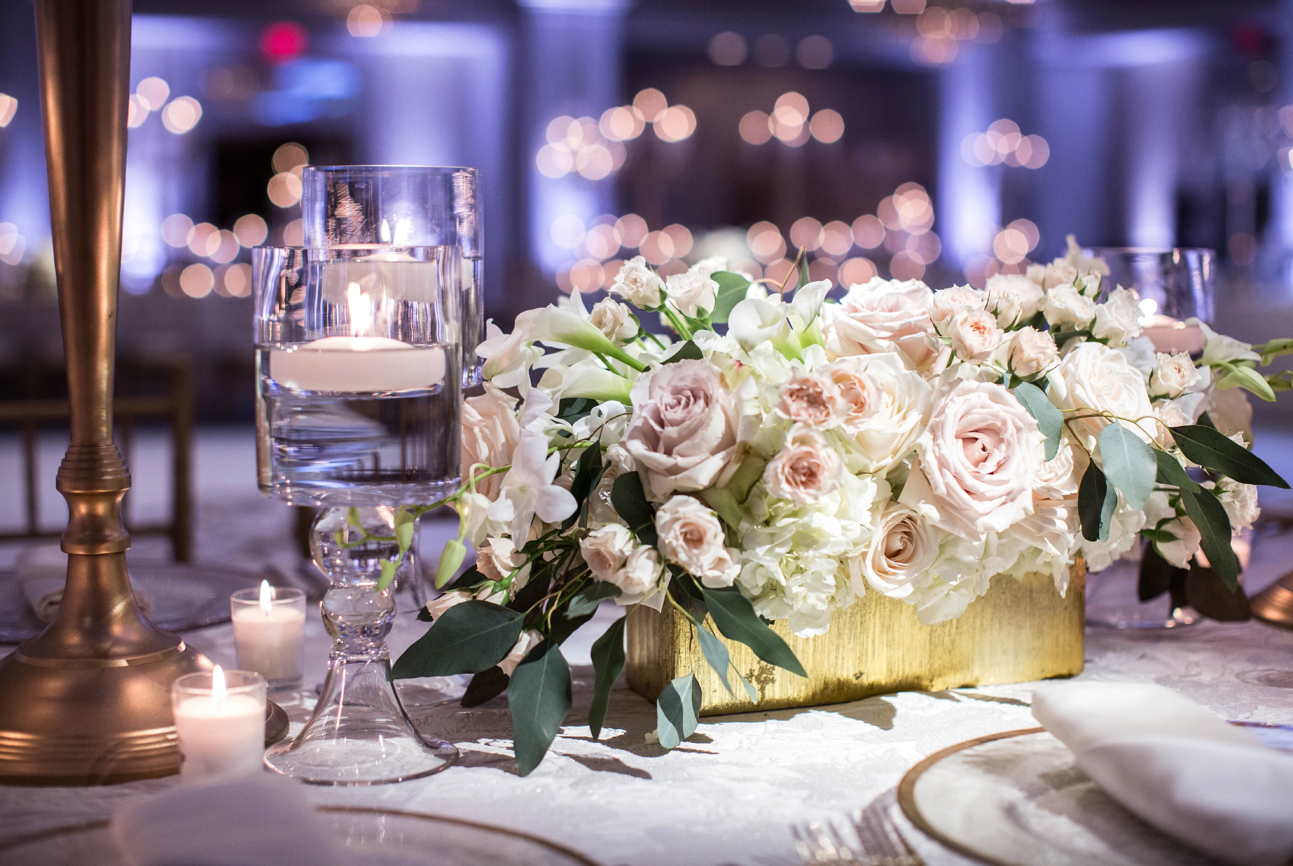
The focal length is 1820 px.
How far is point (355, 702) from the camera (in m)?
1.101
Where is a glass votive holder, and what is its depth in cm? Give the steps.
Location: (220, 723)
Edges: (217, 774), (220, 667)
Span in pixels = √((220 - 217)² + (774 - 667)²) = 107 px
Actual span ≈ 5.8 cm
Distance from the camera = focal length · actual span / span in pixels = 1820 · 5.8 / 107 = 98.7 cm
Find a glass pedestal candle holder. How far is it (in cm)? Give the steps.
Location: (357, 467)
Edges: (357, 246), (361, 781)
Span in pixels = √((361 - 357)² + (781 - 246)²) = 535 px
Actual span ≈ 30.6 cm
Distance from the camera = focal length · actual span / span in pixels = 1820 · 30.6 / 535 = 104.1 cm
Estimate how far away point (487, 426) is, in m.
1.121
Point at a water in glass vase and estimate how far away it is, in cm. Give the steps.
Location: (357, 423)
Edges: (256, 420), (455, 426)
Span in pixels = √((455 - 256)² + (426 - 420)²) = 199 px
Actual span ≈ 11.1 cm
Distance from the camera = focal length · actual span / span in pixels = 1820 · 11.1 / 199 = 101.5 cm
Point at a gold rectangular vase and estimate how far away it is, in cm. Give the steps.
Location: (878, 649)
Edges: (626, 668), (1080, 629)
Span in pixels = √((1080 - 626)² + (668 - 629)²) = 456 px
Actual span ≈ 30.5 cm
Distance from the camera = focal length · actual span / span in pixels = 1820 · 30.5 / 456 = 121.7 cm
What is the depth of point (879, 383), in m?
1.085
